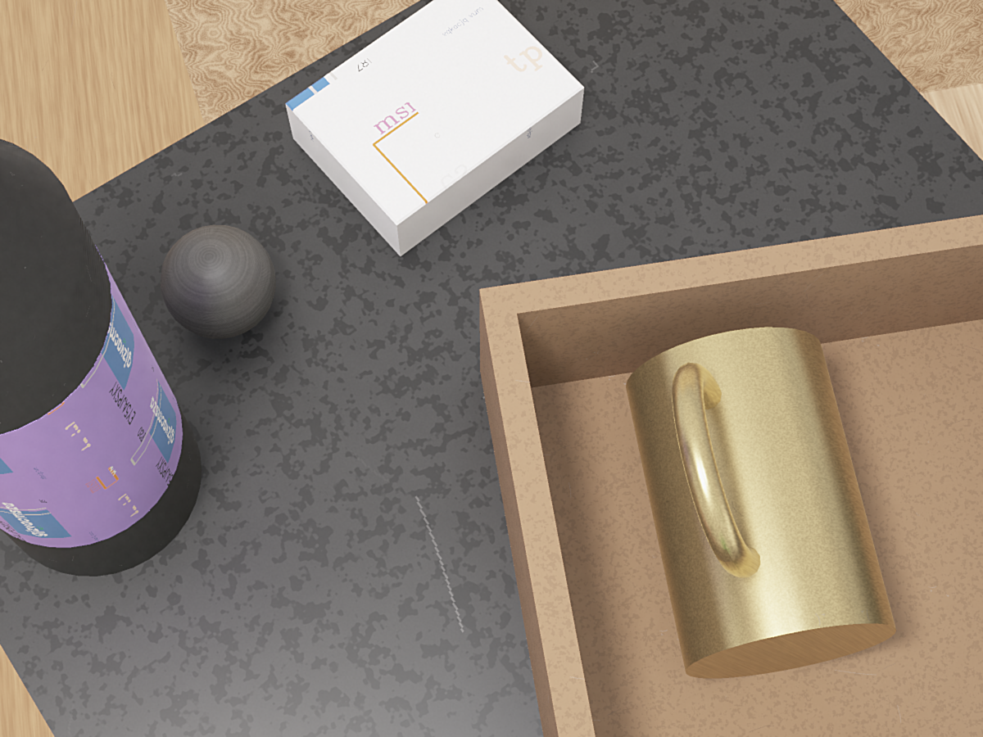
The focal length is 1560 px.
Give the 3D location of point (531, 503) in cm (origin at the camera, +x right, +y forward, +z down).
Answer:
(1.3, 49.8, 4.3)

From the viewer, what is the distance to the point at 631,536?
568mm

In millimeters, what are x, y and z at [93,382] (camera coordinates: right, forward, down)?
(-112, 439, 4)

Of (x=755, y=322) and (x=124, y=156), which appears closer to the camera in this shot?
(x=755, y=322)

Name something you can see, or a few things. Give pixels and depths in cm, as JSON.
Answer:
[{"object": "box", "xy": [435, 115], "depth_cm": 60.5}, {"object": "ball", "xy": [218, 282], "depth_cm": 56.4}]

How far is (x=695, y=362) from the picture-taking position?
1.712 feet

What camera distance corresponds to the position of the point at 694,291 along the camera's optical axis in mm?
530

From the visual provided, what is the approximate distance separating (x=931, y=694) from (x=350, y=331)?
0.826 feet

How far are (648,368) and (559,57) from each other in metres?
0.174

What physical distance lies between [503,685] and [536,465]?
0.095 meters

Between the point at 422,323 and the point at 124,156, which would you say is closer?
the point at 422,323

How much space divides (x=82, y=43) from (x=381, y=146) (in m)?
0.988

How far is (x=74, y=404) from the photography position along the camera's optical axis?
436 mm

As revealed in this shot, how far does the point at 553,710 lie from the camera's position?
47.6 cm

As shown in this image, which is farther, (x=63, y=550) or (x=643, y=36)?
(x=643, y=36)

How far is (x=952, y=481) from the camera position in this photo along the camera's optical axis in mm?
577

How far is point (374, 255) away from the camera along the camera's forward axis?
0.614 meters

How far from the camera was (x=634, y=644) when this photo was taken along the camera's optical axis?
1.816ft
